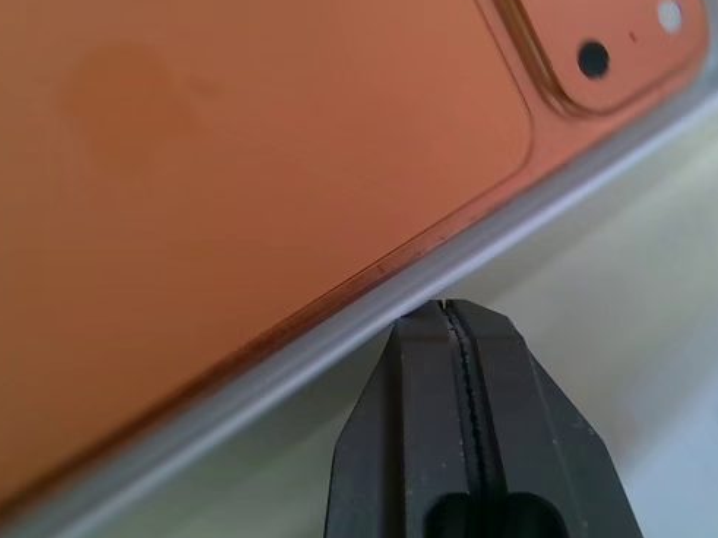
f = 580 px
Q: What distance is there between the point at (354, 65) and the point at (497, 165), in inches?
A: 1.0in or so.
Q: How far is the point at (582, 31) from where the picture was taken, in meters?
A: Roughly 0.087m from the viewpoint.
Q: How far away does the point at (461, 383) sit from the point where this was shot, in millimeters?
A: 70mm, roughly.
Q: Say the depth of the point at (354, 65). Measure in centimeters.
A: Looks like 8.1cm.
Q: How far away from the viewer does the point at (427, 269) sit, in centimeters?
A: The depth is 8.7cm.
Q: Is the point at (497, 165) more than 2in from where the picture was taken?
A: yes
